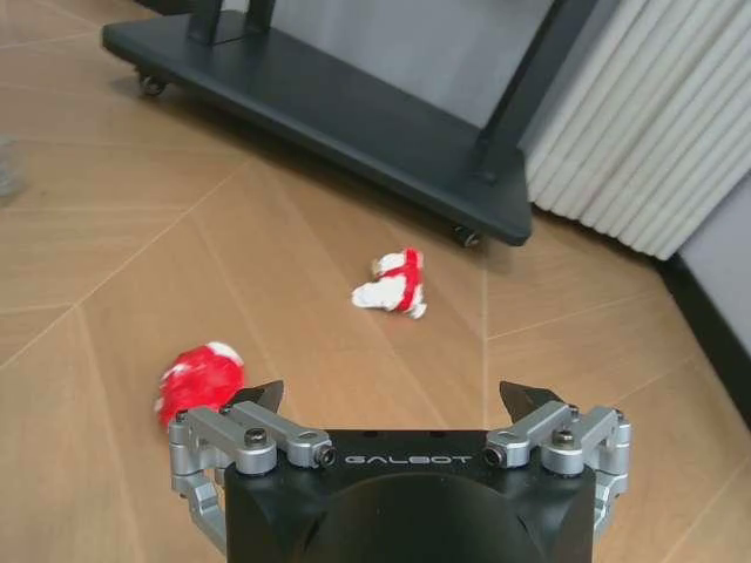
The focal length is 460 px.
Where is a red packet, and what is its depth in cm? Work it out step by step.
Location: (201, 380)
Opposite edges: (159, 394), (243, 366)
Span in pixels = sqrt((243 - 159)^2 + (394 - 366)^2) = 89 px
Real span ≈ 6.8 cm
Distance = focal length * real span / span in pixels = 460 * 6.8 / 89 = 35.1 cm
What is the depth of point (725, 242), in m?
0.882
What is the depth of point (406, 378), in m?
0.494
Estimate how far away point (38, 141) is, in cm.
55.4
